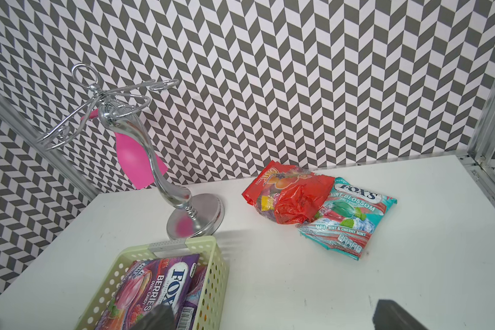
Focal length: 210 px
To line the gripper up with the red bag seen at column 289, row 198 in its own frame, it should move 6.1 cm to the right and 12.1 cm down.
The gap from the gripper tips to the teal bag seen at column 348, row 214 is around 35.3 cm.
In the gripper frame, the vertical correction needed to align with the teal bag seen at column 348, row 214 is 13.3 cm down.
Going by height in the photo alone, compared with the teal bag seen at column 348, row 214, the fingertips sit lower.
